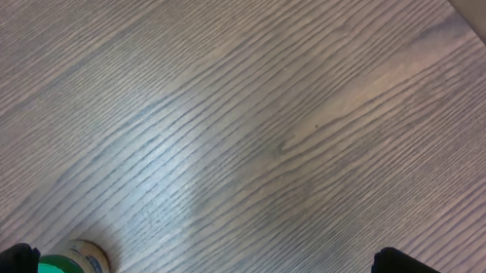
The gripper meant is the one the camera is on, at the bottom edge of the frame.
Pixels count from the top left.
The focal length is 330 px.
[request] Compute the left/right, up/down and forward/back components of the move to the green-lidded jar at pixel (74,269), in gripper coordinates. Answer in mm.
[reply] 116 mm to the left, 139 mm down and 133 mm forward
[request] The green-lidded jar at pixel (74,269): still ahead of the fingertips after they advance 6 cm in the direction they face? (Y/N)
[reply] Y
